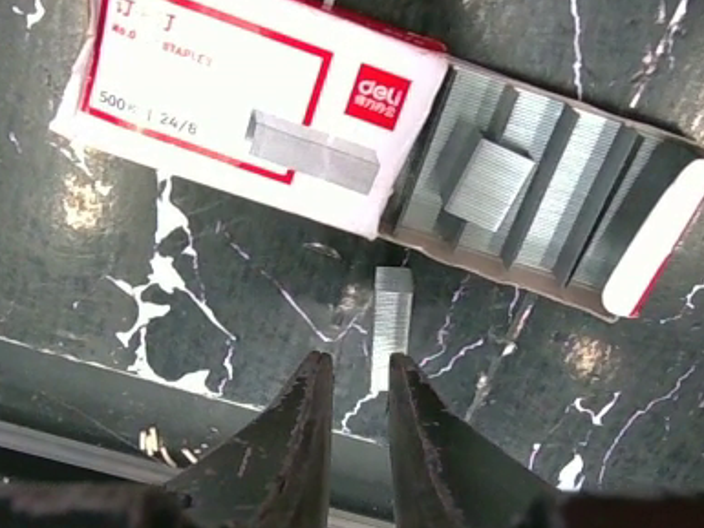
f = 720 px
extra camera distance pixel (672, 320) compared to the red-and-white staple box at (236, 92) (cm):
3.1
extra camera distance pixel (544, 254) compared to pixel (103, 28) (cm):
2.1
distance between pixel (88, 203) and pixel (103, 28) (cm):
4.1
